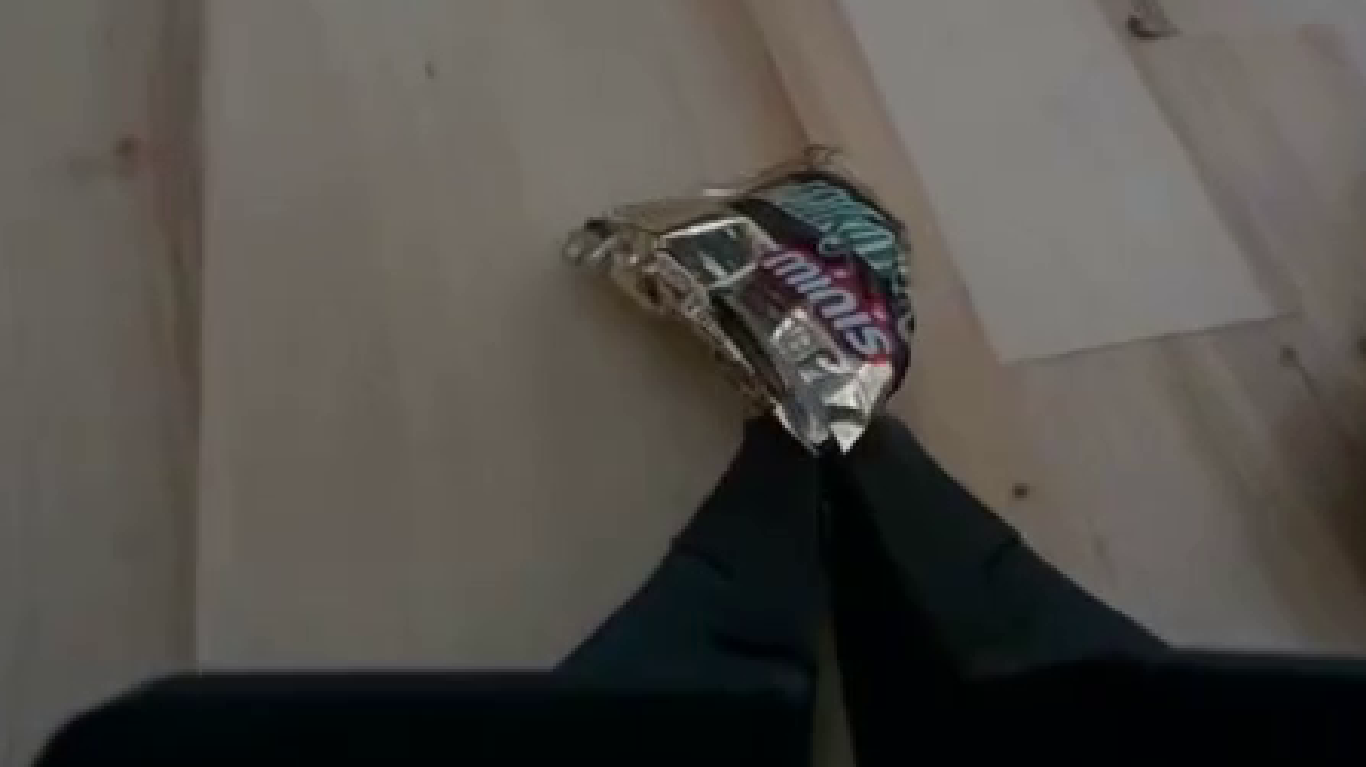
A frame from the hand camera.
Question: the mini bar how wide
Measure in inches. Just the number.
Answer: 1.3

